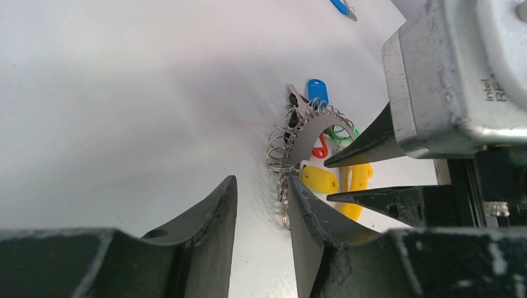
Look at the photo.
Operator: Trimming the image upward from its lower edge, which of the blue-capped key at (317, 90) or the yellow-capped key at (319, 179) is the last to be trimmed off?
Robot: the blue-capped key
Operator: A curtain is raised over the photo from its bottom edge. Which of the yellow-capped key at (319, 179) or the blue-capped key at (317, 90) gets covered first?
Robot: the yellow-capped key
